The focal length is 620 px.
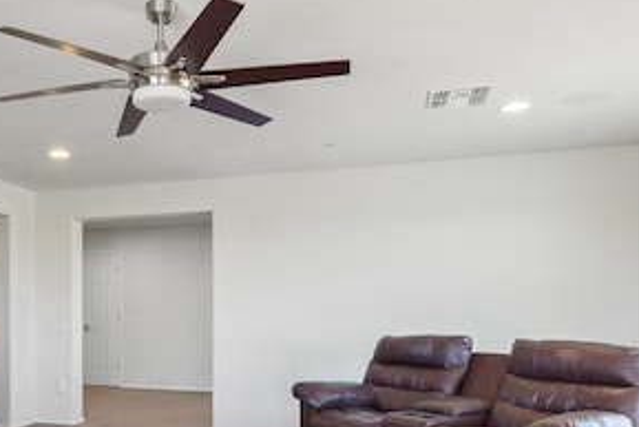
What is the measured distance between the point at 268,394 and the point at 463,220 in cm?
225

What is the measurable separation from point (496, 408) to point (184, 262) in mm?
5274

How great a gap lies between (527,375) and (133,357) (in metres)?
5.83

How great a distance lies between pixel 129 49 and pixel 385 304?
11.4 ft

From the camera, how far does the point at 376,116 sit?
4314 mm

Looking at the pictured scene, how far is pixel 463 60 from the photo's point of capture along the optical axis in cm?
346

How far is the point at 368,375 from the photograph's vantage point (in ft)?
16.3

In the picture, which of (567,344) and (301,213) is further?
(301,213)

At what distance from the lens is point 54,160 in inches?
193

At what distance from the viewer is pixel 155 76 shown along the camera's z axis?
248 centimetres

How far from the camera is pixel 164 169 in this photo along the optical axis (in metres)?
5.49

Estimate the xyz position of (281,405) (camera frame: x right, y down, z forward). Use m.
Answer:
(-0.35, 1.77, 5.61)

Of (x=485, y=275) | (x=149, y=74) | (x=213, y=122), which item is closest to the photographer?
(x=149, y=74)

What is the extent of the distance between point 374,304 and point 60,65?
351cm

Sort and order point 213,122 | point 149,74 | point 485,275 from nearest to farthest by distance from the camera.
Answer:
point 149,74 < point 213,122 < point 485,275

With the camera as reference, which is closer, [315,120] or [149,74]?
[149,74]

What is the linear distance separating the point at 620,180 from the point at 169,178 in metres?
3.68

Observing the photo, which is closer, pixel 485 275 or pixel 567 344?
pixel 567 344

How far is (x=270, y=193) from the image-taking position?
5.92 m

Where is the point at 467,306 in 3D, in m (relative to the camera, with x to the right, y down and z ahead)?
(1.19, 0.81, 5.59)

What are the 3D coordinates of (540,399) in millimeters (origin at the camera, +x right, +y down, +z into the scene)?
(1301, 1152, 4046)

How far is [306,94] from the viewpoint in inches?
149

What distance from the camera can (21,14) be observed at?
2.52 m
